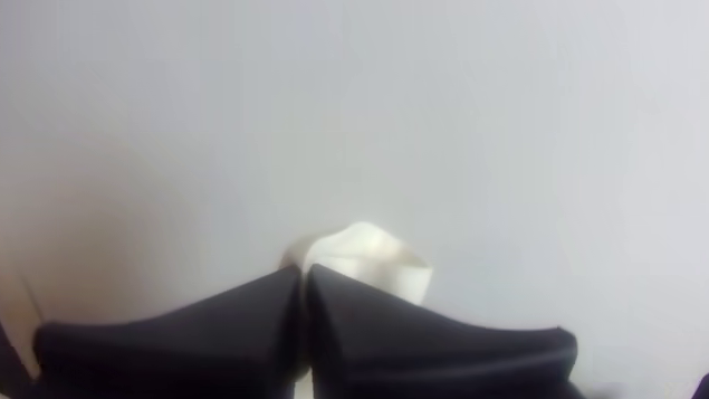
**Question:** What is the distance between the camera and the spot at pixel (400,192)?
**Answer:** 48.9 cm

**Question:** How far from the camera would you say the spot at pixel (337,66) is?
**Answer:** 45.0 cm

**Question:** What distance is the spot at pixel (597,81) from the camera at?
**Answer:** 38.9 cm

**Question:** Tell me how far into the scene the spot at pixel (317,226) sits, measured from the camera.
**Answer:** 52.9 cm

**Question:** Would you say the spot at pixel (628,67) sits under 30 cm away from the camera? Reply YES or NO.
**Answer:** NO

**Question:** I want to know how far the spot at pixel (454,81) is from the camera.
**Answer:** 42.9 cm

